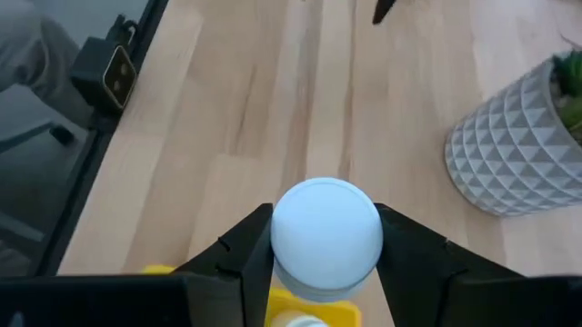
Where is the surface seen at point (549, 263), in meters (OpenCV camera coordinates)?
(0.288, 0.110, 0.328)

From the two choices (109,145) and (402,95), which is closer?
(109,145)

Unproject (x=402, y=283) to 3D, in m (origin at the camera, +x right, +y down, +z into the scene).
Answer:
(0.029, 0.031, 0.078)

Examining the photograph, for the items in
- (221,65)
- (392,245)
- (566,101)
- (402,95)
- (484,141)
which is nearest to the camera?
(392,245)

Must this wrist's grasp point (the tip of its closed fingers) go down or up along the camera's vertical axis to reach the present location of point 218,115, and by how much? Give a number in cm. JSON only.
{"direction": "up", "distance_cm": 6.9}

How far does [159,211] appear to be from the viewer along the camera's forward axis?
0.838 feet

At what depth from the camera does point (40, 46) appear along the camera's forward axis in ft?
1.935

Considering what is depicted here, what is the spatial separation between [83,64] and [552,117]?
374 mm

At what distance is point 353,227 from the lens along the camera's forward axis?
93mm

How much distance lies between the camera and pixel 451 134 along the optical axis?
34.3 centimetres

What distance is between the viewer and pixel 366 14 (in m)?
0.403

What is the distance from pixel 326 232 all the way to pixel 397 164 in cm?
26.0

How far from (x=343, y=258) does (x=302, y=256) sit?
0.012m

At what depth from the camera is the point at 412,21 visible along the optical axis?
0.421 m

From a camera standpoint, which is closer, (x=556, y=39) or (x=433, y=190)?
(x=433, y=190)

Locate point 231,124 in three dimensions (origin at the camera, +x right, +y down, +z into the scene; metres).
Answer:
(-0.062, -0.041, 0.299)

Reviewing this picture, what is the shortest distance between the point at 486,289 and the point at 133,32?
0.367 metres

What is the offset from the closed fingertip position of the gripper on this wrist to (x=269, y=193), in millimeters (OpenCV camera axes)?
(-32, 8, 174)

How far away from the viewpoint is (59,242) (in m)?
0.231

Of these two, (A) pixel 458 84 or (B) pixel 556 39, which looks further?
(B) pixel 556 39

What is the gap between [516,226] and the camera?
1.100 feet

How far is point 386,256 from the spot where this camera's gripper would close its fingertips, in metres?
0.029

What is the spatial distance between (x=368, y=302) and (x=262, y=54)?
0.931ft

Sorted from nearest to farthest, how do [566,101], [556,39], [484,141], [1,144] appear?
[566,101] → [484,141] → [556,39] → [1,144]

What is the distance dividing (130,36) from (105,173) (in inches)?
5.41

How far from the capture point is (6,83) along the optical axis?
1.917 ft

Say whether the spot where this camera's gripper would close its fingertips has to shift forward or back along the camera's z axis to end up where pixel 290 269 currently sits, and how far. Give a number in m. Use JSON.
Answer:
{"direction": "back", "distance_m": 0.020}
